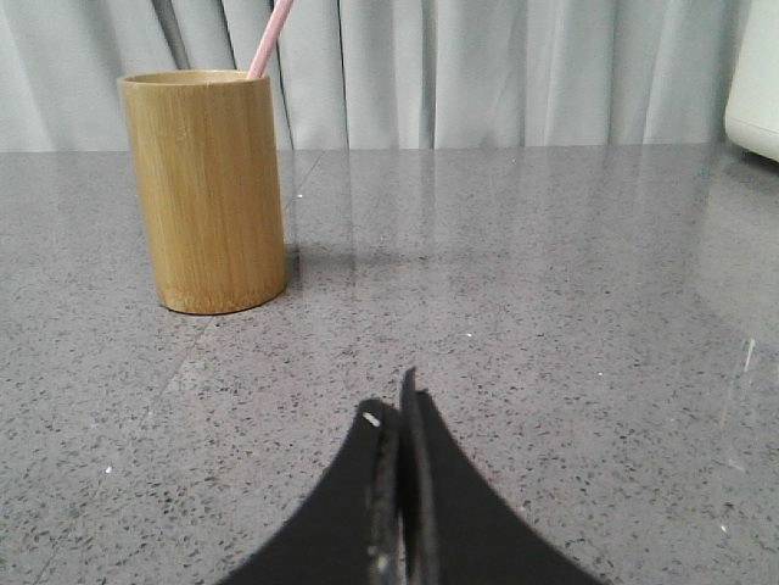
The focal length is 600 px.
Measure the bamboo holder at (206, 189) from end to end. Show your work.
Real size ≈ 15.1 cm
Endpoints: (192, 70), (217, 313)
Size in the image = sqrt((217 - 192)^2 + (313 - 70)^2) = 244 px
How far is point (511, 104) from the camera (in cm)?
74.2
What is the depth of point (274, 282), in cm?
37.1
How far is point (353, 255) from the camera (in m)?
0.438
